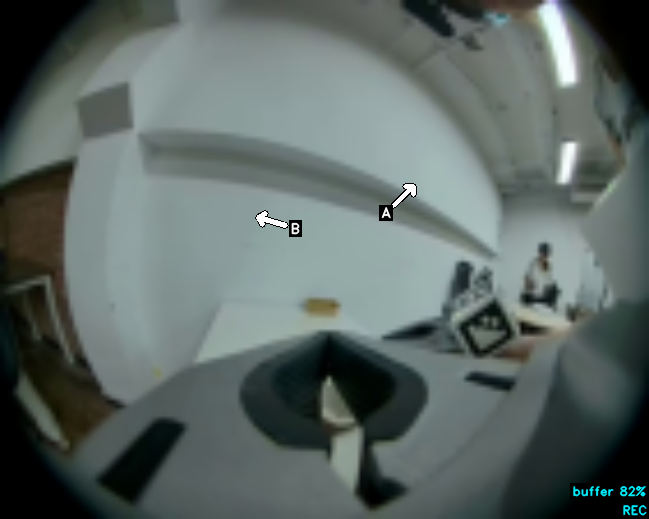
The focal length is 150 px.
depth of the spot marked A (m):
0.867
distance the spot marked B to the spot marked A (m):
0.953
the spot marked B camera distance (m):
0.689
